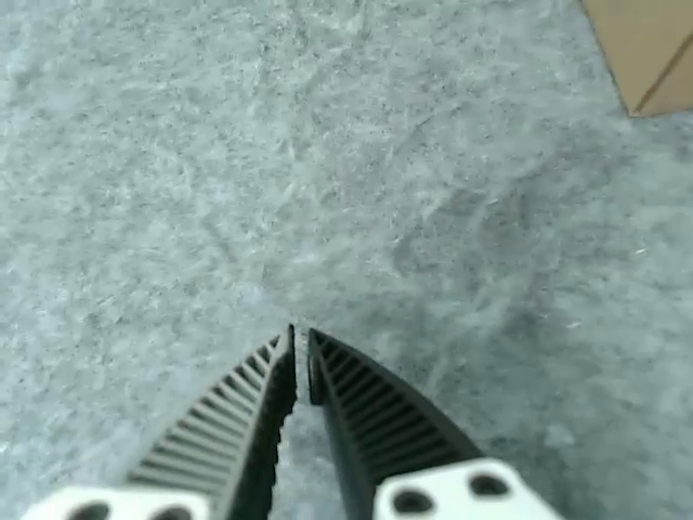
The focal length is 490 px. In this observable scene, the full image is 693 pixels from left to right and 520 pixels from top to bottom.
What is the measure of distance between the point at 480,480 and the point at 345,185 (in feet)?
0.348

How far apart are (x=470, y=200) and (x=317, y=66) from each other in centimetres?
7.3

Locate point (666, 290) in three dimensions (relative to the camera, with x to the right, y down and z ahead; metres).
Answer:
(0.093, 0.008, 0.142)

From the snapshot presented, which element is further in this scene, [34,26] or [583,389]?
[34,26]

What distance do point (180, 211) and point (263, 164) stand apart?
0.032 metres

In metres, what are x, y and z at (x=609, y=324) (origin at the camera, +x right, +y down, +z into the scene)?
(0.076, 0.018, 0.141)

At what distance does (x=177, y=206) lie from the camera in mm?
165

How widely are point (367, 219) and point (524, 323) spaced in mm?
57

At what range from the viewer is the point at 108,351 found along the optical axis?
0.155 m

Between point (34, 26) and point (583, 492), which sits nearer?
point (583, 492)

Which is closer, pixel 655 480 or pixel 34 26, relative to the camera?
pixel 655 480

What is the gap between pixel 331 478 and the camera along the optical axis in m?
0.138

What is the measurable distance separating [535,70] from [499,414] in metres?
0.113

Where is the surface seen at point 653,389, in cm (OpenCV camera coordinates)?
(8.5, 3.5, 13.6)

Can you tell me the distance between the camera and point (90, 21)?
19.0 cm

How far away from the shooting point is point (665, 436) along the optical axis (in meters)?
0.133

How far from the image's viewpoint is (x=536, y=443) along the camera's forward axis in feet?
0.444

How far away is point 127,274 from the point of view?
0.527 feet

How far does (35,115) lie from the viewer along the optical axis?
181 mm

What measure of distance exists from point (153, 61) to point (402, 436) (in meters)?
0.163

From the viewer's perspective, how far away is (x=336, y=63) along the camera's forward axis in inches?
6.84
